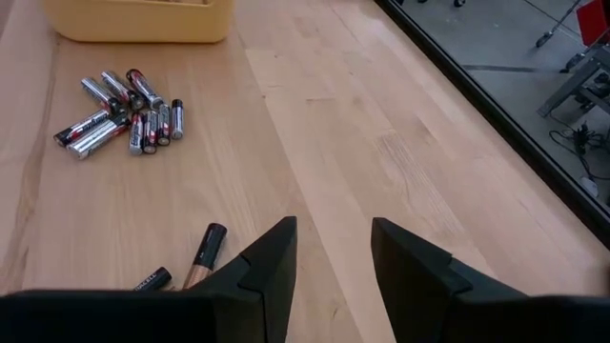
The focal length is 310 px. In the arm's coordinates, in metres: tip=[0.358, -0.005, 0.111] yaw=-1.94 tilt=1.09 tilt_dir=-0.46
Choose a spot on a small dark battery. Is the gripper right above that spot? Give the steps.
Small dark battery: at (151, 117)
Going straight down, the gripper lands at: (289, 324)
Offset right in the image: about -0.129 m
Offset up in the image: about 0.152 m
Image right, in the arm's axes = (cos(yaw), sin(yaw)) = (cos(-1.94), sin(-1.94)) = (-0.361, -0.933)
Image up, in the arm's axes = (-sin(yaw), cos(yaw)) = (0.933, -0.361)
Move = offset right * image right + offset up * image up = -0.129 * (-0.361, -0.933) + 0.152 * (0.933, -0.361) = (0.188, 0.065) m
Target = tip + move = (0.358, -0.005) + (0.188, 0.065) = (0.546, 0.060) m
Length of the move = sqrt(0.188^2 + 0.065^2) = 0.199 m
Lined up (within 0.02 m)? 0.199 >= 0.02, so no
